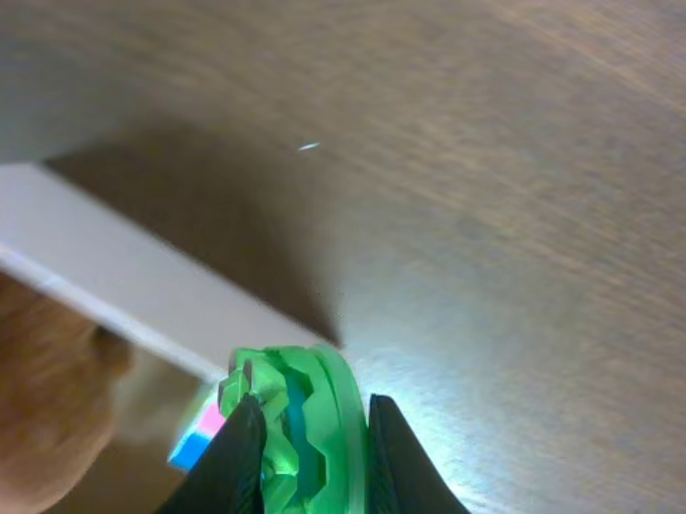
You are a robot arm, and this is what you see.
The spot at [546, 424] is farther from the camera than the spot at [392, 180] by 4.8 cm.
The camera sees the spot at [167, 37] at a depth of 20.9 cm.
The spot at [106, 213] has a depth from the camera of 22.0 cm.
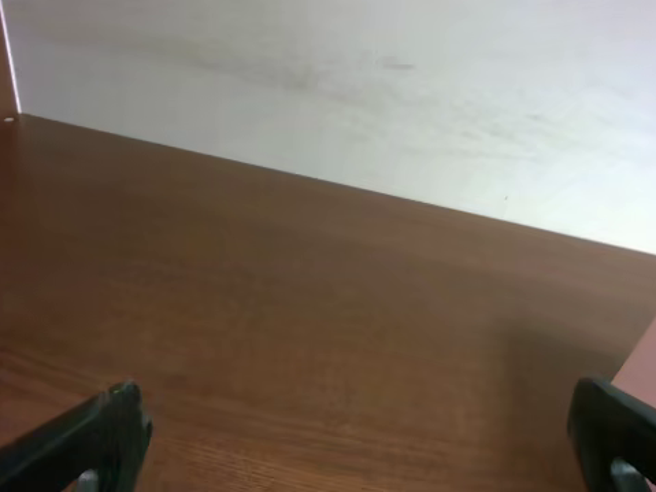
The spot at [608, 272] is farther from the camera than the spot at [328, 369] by 19.4 cm.
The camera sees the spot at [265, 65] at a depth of 57.7 cm.
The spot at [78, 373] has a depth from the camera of 30.0 cm.
